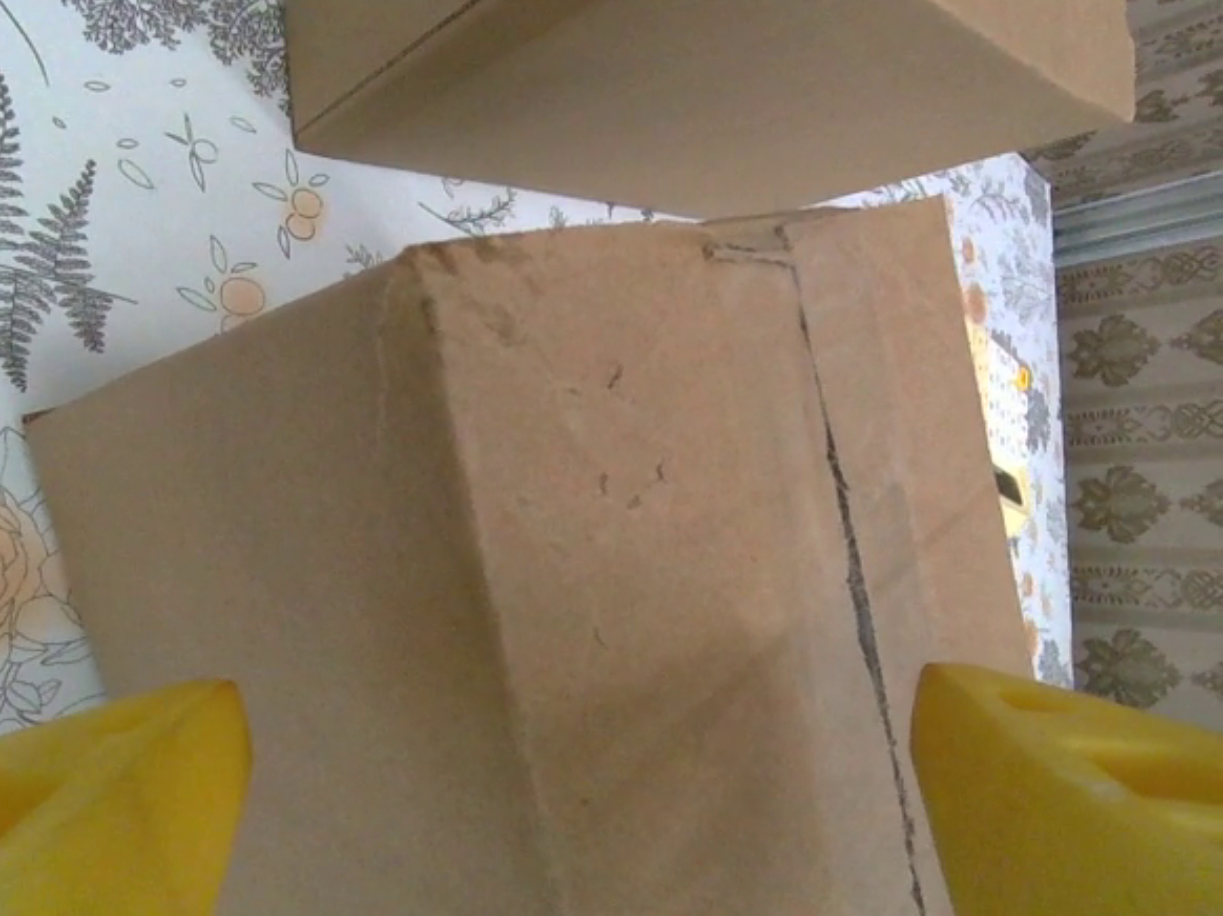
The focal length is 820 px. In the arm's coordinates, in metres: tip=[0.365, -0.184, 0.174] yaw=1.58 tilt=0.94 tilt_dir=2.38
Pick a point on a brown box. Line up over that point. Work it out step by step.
Brown box: pixel (576, 543)
Spot straight below the gripper: (573, 712)
Gap right in the image ≈ -0.007 m
Gap up in the image ≈ 0.019 m
Image right, in the arm's axes = (cos(yaw), sin(yaw)) = (cos(1.58), sin(1.58)) = (-0.009, 1.000)
Image up, in the arm's axes = (-sin(yaw), cos(yaw)) = (-1.000, -0.009)
Move = gap right × image right + gap up × image up = -0.007 × (-0.009, 1.000) + 0.019 × (-1.000, -0.009) = (-0.019, -0.007) m
Goal = tip + move = (0.365, -0.184) + (-0.019, -0.007) = (0.346, -0.191) m
Distance to move = √((-0.019)² + (-0.007)²) = 0.02025 m
Lined up to begin with (within 0.02 m)? 0.02025 ≥ 0.02, so no
